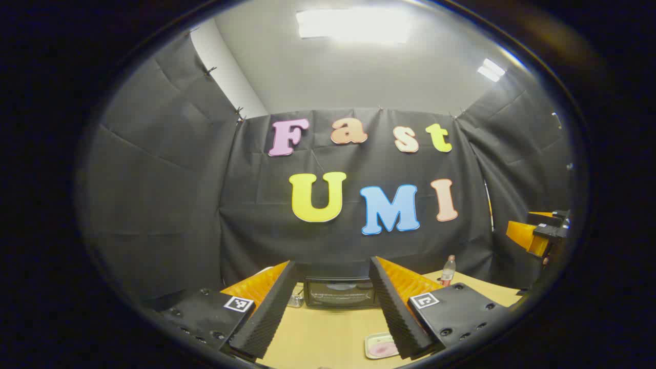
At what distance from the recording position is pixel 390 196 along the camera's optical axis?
96.8cm

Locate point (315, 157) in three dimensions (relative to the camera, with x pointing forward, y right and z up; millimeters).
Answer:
(1105, -84, 240)

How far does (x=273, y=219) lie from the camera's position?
0.959 meters

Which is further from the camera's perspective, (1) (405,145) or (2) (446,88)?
(2) (446,88)

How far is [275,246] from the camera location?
91.5cm

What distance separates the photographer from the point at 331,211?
3.120 feet

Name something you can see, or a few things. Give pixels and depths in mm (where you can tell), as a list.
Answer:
- electric oven (340, 292): 539 mm
- small tray (380, 346)
- wooden table (328, 333)

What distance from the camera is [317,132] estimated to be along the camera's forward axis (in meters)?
1.186

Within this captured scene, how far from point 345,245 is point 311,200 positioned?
0.371 metres

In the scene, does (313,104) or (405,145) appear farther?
(313,104)

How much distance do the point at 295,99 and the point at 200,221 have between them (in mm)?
2685

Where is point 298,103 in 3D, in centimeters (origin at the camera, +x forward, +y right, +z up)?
(259.7, -55.0, 174.3)

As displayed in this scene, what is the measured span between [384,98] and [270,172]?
8.036ft

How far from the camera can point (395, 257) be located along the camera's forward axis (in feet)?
2.785

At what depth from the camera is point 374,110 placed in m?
1.231

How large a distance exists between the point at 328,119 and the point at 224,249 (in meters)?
1.366

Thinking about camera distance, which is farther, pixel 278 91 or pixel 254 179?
pixel 278 91

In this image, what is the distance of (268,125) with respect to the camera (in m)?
1.242
